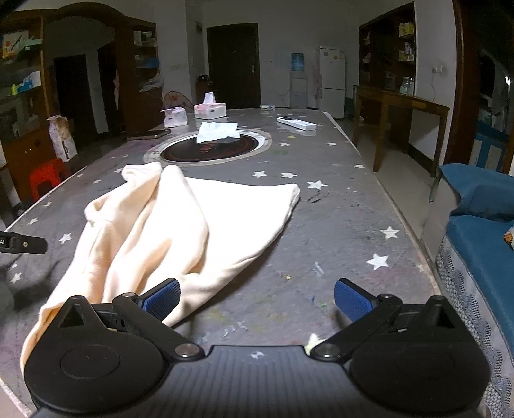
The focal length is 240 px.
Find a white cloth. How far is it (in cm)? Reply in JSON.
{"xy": [211, 131], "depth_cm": 64.8}
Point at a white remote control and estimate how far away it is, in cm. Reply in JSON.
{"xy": [293, 122], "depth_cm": 66.9}
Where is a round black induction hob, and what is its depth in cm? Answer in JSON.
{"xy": [184, 151], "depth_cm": 53.5}
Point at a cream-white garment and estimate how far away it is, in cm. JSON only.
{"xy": [163, 225], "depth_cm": 25.3}
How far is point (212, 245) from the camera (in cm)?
22.8
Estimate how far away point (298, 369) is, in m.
0.05
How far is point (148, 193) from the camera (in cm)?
29.7
